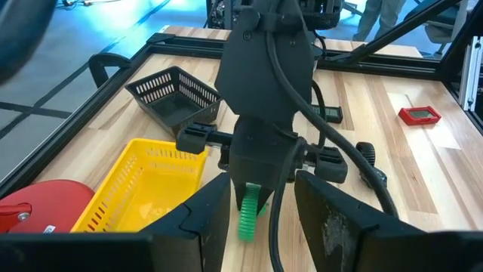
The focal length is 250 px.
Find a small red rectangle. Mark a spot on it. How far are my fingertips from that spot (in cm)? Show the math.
Where the fingertips would meet: at (265, 181), depth ≈ 11.0 cm
Small red rectangle: at (416, 116), depth ≈ 45.5 cm
Forward = object depth − fingertip depth = 45.5 − 11.0 = 34.5 cm
Right of the fingertips ≈ 31.6 cm
Down from the fingertips ≈ -6.0 cm
Distance = √(forward² + right² + down²) = √(34.5² + 31.6² + (-6.0)²) = 47.2 cm
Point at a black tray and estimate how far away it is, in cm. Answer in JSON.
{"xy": [178, 100], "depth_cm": 49.9}
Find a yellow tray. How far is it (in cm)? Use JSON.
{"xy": [153, 177], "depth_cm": 36.3}
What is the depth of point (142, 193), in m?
0.346
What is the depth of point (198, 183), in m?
0.312
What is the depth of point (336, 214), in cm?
7.0
